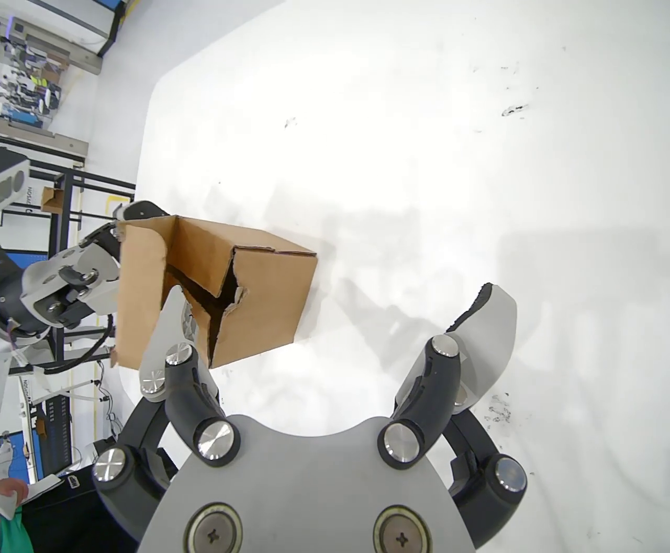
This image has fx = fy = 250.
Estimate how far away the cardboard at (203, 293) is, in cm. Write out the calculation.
Actual span ≈ 12.3 cm
Endpoints: (118, 291), (306, 297)
Span in the image = √((306 − 118)² + (297 − 291)²) = 188 px
Distance = focal length × actual span ÷ span in the image = 250 × 12.3 ÷ 188 = 16.4 cm
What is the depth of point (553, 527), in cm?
11.0
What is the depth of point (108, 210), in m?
2.484
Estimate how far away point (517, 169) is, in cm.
12.5
